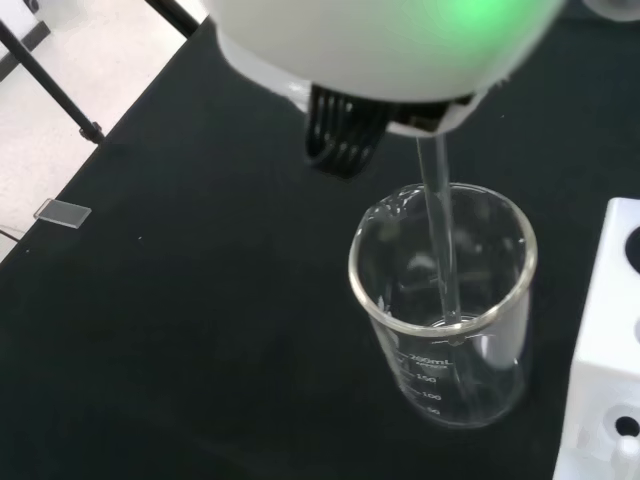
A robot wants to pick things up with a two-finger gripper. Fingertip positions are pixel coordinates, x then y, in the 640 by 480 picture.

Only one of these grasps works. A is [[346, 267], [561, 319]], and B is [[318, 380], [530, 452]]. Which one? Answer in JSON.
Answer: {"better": "A", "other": "slips"}

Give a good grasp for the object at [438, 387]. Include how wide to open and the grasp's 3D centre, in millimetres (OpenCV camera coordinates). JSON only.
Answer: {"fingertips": [[337, 308], [563, 270]], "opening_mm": 89, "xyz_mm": [49, 20, 243]}

